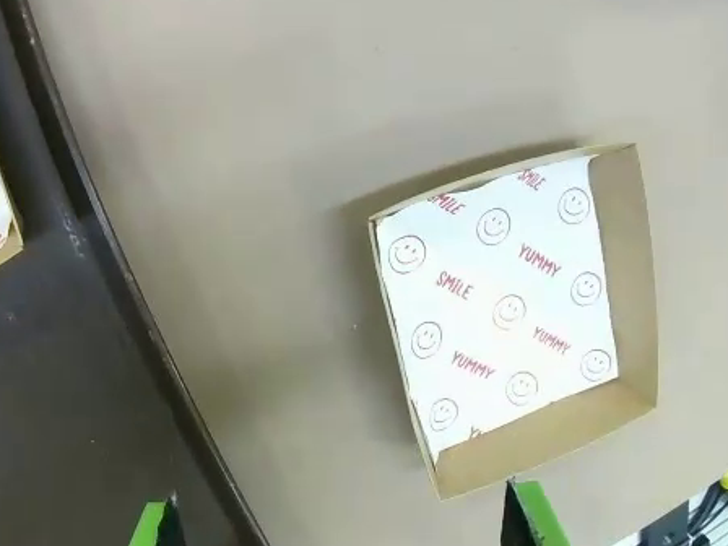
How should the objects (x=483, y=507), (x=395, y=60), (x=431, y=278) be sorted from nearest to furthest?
(x=395, y=60)
(x=431, y=278)
(x=483, y=507)

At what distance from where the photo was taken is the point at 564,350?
29.7 centimetres

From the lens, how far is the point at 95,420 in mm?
246

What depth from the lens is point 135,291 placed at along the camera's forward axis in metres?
0.215

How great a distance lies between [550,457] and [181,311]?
19.2cm

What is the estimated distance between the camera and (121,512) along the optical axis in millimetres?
260

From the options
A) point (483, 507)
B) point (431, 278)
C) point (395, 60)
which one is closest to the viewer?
point (395, 60)

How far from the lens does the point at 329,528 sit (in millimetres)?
291

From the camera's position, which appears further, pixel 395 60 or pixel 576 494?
pixel 576 494

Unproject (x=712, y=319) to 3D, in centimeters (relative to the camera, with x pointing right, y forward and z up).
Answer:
(21.4, 31.7, -2.4)

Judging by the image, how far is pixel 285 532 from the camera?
28.5cm

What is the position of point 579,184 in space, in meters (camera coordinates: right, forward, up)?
(0.106, 0.277, 0.045)

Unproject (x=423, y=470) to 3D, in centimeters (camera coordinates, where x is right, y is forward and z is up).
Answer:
(3.2, 29.5, -10.3)

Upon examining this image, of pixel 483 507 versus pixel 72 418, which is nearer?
pixel 72 418

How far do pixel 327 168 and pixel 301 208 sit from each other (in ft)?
0.067

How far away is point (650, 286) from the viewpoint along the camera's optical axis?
10.80 inches

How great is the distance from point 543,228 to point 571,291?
0.126ft

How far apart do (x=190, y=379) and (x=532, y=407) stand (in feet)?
0.575

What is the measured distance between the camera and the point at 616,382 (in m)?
0.304

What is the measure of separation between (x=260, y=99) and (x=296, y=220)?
2.10 inches

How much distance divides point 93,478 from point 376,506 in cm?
14.6

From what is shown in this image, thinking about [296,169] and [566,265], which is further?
[566,265]

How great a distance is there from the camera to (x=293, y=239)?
251 mm
